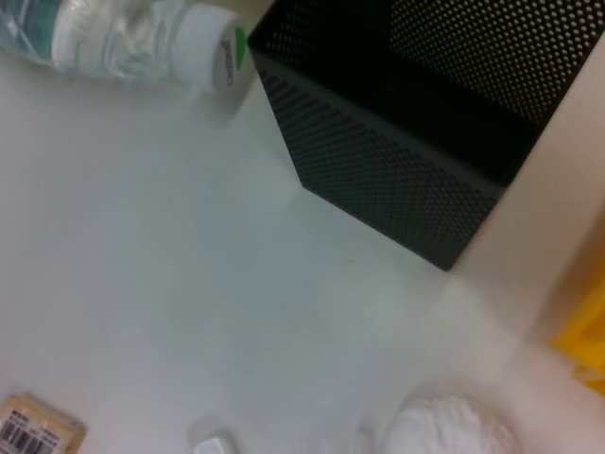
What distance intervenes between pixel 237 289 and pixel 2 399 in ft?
0.34

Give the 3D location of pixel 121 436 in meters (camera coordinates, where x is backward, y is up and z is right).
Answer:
(-0.226, -0.081, -0.073)

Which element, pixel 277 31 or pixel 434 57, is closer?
pixel 277 31

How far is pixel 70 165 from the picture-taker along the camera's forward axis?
0.846ft

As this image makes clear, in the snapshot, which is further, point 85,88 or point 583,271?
point 85,88

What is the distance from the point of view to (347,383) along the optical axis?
0.728ft

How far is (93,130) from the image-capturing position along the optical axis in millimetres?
261

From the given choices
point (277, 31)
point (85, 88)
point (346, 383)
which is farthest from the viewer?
point (85, 88)

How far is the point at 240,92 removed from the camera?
0.26 meters

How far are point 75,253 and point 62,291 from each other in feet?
0.05

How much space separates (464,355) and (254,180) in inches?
4.39

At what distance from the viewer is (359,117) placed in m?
0.14

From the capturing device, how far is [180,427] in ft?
0.74

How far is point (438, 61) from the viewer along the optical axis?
233 mm

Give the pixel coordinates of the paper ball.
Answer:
[450, 428]

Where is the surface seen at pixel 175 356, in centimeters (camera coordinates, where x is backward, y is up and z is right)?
(-23.2, -5.1, -5.4)

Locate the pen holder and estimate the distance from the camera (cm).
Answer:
(416,124), 24.4 cm

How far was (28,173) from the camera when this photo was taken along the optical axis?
259 mm

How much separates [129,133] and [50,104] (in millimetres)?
42
